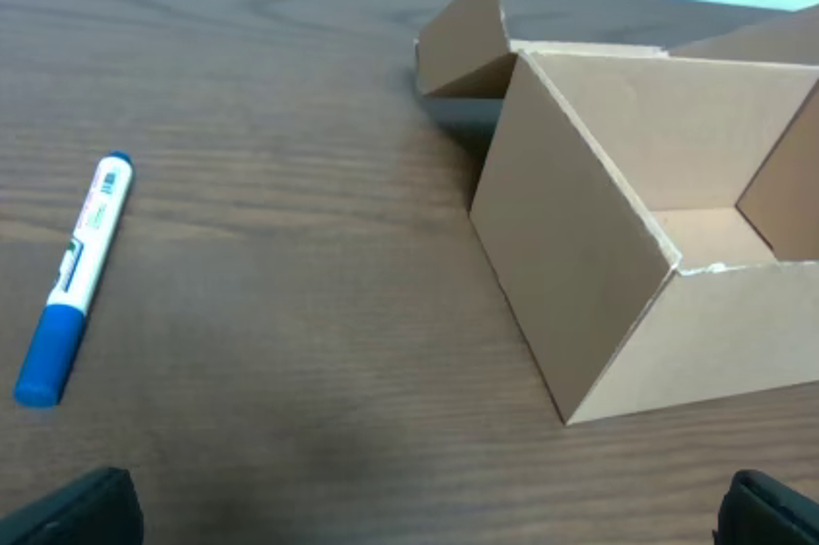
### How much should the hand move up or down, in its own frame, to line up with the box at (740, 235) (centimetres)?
The up/down offset of the box at (740, 235) from the tool axis, in gripper coordinates, is 7.2 cm down.

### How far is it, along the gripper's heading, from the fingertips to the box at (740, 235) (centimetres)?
About 29.1 cm, forward only.

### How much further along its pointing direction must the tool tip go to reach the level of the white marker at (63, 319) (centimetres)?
About 14.0 cm, forward only.

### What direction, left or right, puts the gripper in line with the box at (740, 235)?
For the box at (740, 235), it's right.

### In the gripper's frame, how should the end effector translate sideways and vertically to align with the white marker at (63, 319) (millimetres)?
Go 139 mm to the left and 47 mm down.

